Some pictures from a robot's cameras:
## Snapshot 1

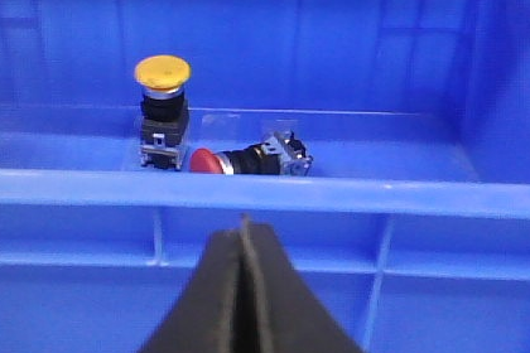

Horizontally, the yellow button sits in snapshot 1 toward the left.
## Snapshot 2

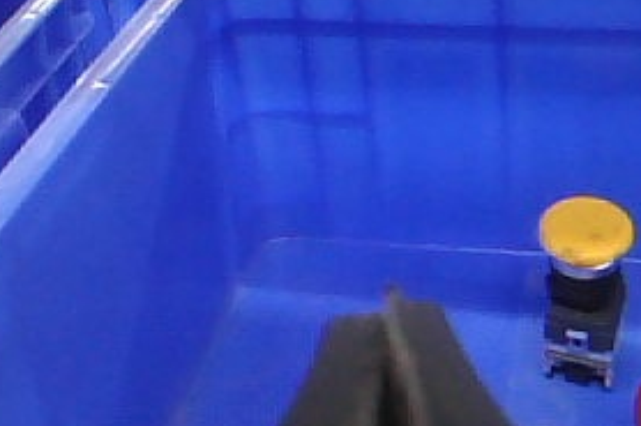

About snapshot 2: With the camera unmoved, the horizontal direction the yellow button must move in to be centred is left.
